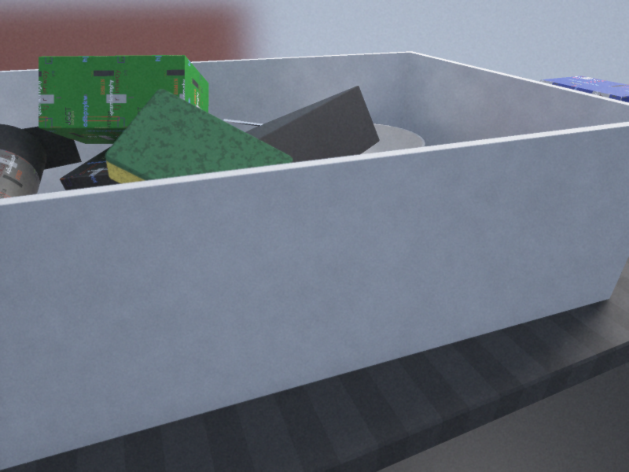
- what is distance of the box at (109, 92) to the camera
A: 369 mm
B: 210 mm
- A: 369 mm
- The spot at (255, 370) is how far from the camera?
A: 611 mm
B: 287 mm
C: 135 mm
D: 64 mm
- B: 287 mm
- Depth of the spot at (185, 97) from the viewer?
A: 368 mm
B: 261 mm
- A: 368 mm
- Looking at this photo, what's the depth of the spot at (626, 230)?
A: 584 mm
B: 353 mm
- B: 353 mm
- Please identify which of the spot at (575, 78) and the spot at (70, 83) is nearest the camera.
A: the spot at (575, 78)
B: the spot at (70, 83)
- B: the spot at (70, 83)
- What depth does the camera see the spot at (459, 116) at?
A: 846 mm
B: 546 mm
- B: 546 mm
- depth from camera for the spot at (368, 401)
A: 167 mm
B: 298 mm
C: 93 mm
- B: 298 mm
